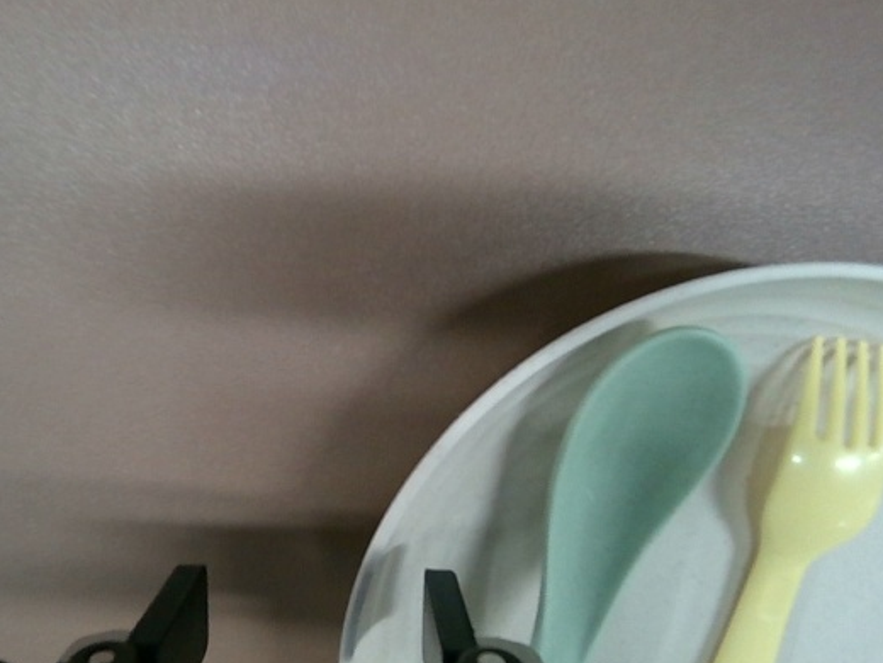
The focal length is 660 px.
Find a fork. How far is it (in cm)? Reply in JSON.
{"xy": [831, 473], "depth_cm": 15.9}
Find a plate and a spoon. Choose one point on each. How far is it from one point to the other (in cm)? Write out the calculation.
Plate: pixel (469, 510), depth ≈ 16.8 cm
Spoon: pixel (652, 425), depth ≈ 15.1 cm
Difference across the image ≈ 4.6 cm
Depth difference = 16.8 − 15.1 = 1.7 cm
Distance = √(difference across the image² + depth difference²) = √(4.6² + 1.7²) = 4.9 cm
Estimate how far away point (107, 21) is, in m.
0.14
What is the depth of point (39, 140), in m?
0.15
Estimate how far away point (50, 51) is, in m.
0.14
